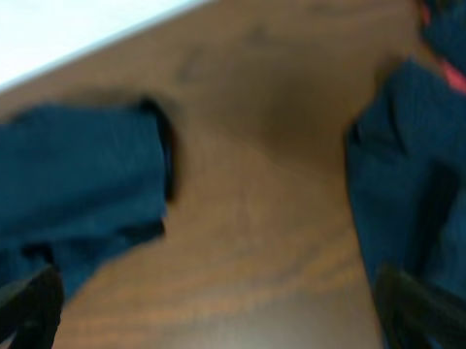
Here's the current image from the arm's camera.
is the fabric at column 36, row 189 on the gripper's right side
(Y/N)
N
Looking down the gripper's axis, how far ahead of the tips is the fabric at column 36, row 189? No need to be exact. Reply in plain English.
Along where the gripper points, the separation between its tips and the fabric at column 36, row 189 is 22cm.
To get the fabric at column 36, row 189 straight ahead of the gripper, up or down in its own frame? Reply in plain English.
In the end effector's frame, pointing straight at the fabric at column 36, row 189 requires the gripper to move down.
